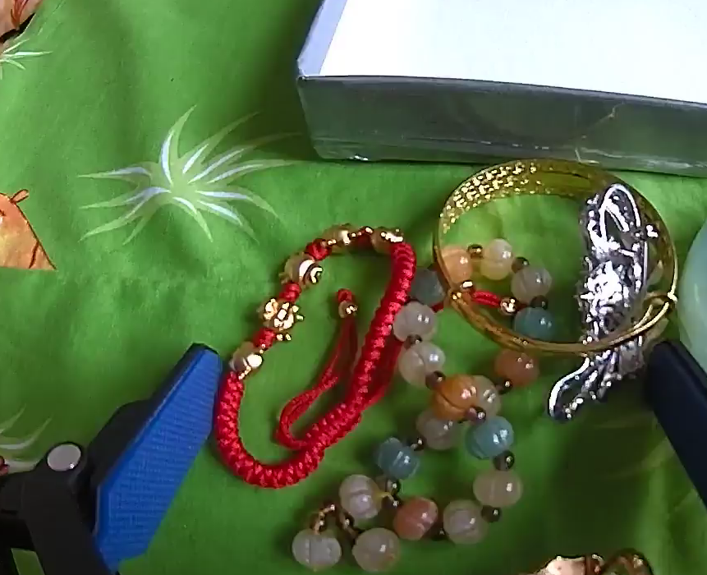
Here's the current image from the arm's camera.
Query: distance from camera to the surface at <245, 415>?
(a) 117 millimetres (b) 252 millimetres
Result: a
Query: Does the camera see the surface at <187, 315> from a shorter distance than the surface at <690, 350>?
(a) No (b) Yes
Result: a
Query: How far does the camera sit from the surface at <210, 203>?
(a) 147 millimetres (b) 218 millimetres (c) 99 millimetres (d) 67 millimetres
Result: a
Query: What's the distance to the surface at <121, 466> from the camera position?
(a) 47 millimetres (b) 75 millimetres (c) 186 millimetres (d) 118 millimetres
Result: b
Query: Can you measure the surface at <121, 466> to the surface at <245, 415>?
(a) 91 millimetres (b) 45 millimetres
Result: b
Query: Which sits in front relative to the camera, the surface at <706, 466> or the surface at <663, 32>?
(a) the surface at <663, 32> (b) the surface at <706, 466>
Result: b
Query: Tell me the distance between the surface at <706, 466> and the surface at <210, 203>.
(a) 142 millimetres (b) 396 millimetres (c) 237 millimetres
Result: a
